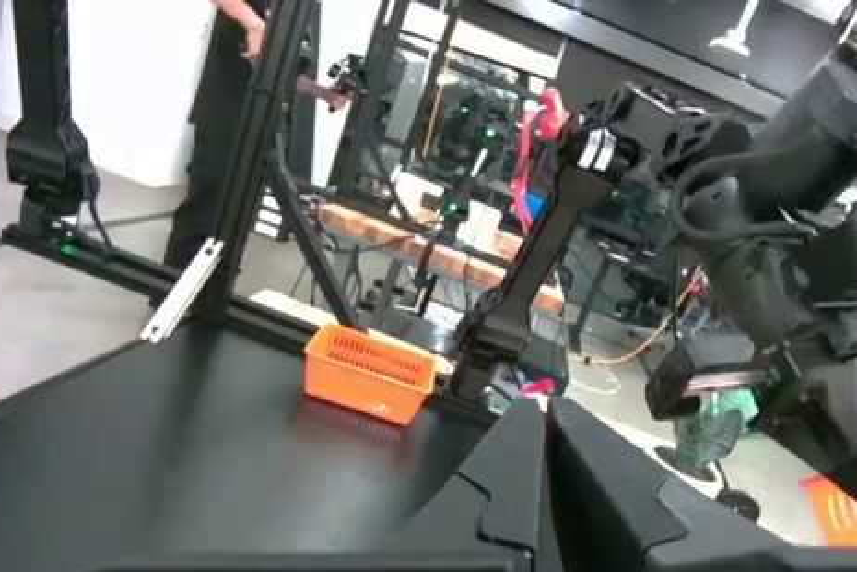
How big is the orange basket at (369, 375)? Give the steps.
Physical size ≈ 14.6 cm
Opposite edges: (306, 353), (428, 394)
Apparent size = √((428 − 306)² + (394 − 353)²) = 129 px
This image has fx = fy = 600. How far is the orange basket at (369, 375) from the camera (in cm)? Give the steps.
Depth = focal length × physical size ÷ apparent size = 600 × 14.6 ÷ 129 = 67.9 cm
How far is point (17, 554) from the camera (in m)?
0.368
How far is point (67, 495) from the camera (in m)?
0.426
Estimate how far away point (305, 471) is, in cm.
55.7
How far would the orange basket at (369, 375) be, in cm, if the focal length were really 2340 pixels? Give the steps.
Depth = focal length × physical size ÷ apparent size = 2340 × 14.6 ÷ 129 = 264.8 cm
